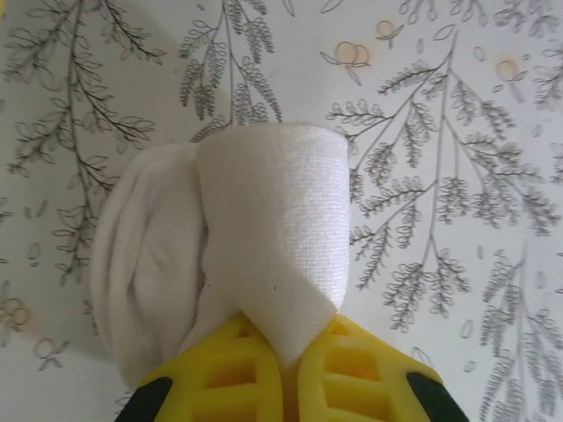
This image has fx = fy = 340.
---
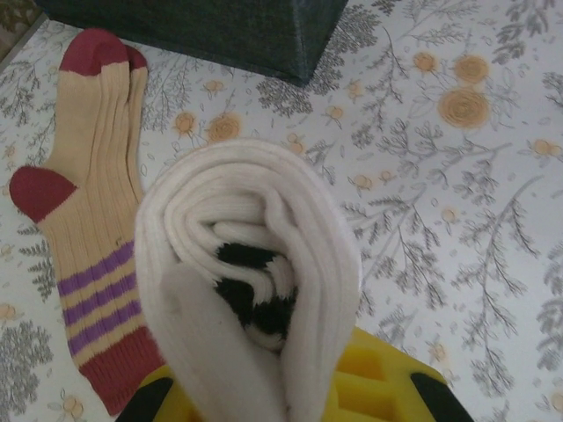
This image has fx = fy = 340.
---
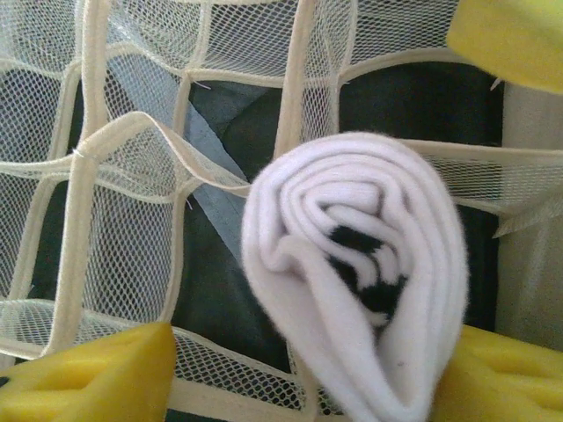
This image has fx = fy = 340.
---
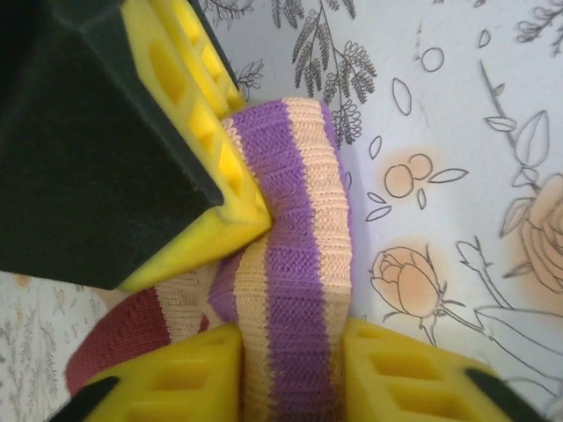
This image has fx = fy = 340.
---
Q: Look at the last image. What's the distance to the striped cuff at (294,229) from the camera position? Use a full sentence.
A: The distance between the lens and the striped cuff at (294,229) is 8.0 centimeters.
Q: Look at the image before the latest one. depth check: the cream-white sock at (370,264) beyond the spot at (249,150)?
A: No
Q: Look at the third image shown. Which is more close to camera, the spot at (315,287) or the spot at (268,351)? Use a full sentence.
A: The spot at (315,287) and the spot at (268,351) differ in depth, and the closer of them is the spot at (315,287).
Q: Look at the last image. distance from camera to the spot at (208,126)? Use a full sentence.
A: Looking through the camera, the spot at (208,126) is about 6.6 centimeters away.
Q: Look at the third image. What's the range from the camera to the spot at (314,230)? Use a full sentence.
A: In camera coordinates, the spot at (314,230) has a depth of 6.6 centimeters.
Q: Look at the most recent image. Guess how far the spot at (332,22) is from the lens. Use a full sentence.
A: The spot at (332,22) appears at a camera distance of 10.7 centimeters.
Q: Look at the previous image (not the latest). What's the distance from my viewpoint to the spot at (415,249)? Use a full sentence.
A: The range from the camera to the spot at (415,249) is 6.1 centimeters.
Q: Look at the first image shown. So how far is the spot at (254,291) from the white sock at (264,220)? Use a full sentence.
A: The white sock at (264,220) lies at a distance from the spot at (254,291) of about 1.6 centimeters.
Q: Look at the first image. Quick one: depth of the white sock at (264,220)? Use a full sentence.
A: The white sock at (264,220) has a depth from the camera of 7.9 centimeters.
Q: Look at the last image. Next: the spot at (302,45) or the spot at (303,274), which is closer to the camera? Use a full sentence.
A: Between the spot at (302,45) and the spot at (303,274), the lens is nearest to the spot at (303,274).
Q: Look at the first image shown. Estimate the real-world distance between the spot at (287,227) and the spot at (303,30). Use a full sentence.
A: The distance from the spot at (287,227) to the spot at (303,30) is 9.1 centimeters.
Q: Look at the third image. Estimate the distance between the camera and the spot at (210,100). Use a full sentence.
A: In camera coordinates, the spot at (210,100) has a depth of 18.3 centimeters.
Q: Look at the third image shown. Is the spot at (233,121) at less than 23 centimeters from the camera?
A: Yes
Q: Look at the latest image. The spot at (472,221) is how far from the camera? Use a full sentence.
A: The distance between the lens and the spot at (472,221) is 8.0 centimeters.
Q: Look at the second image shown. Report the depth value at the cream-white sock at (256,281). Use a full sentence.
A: In camera coordinates, the cream-white sock at (256,281) has a depth of 6.4 centimeters.
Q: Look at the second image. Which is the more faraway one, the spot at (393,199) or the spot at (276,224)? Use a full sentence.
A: Of the two, the spot at (393,199) and the spot at (276,224), the farther is the spot at (393,199).
